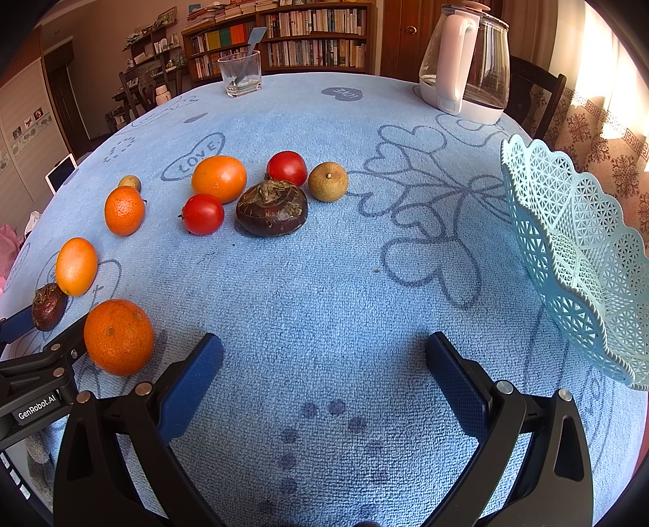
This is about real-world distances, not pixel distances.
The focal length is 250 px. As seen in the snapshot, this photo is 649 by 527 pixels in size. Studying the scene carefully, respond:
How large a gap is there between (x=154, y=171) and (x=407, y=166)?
247 millimetres

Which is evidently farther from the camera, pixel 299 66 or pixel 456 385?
pixel 299 66

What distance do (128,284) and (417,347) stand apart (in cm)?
17.6

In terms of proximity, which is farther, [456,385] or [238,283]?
[238,283]

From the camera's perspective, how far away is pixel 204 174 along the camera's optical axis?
148 millimetres

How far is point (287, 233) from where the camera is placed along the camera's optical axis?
0.143 m

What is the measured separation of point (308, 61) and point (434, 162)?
185.2cm

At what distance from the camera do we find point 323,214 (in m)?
0.158

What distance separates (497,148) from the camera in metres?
0.221

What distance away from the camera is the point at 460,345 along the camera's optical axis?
0.105 m

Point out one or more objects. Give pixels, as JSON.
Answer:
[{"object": "spoon", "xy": [255, 37]}, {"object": "light blue lattice basket", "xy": [576, 260]}, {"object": "glass kettle", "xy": [466, 61]}]

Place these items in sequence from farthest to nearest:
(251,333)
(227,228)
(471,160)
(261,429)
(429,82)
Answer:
(429,82), (471,160), (227,228), (251,333), (261,429)

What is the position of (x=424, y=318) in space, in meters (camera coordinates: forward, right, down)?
(0.114, 0.051, 0.026)

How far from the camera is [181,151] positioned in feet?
0.725

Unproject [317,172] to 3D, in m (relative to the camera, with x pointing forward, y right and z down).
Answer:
(0.151, -0.002, -0.059)

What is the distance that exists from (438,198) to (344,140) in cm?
10.5

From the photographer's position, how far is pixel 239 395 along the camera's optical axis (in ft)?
0.313

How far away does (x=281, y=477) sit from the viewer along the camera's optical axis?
7.3cm
